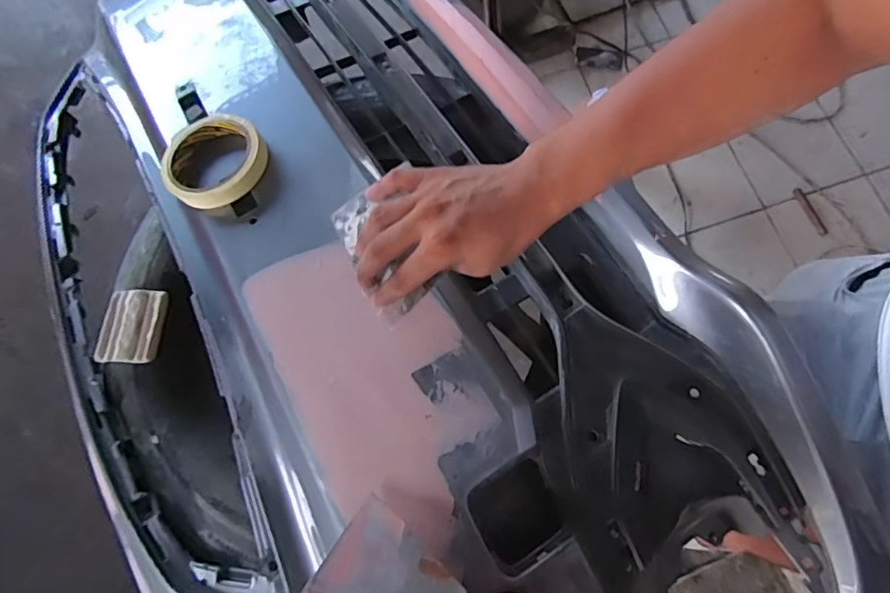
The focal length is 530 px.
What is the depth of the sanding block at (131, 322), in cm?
52.0
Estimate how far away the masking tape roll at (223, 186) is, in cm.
51.9
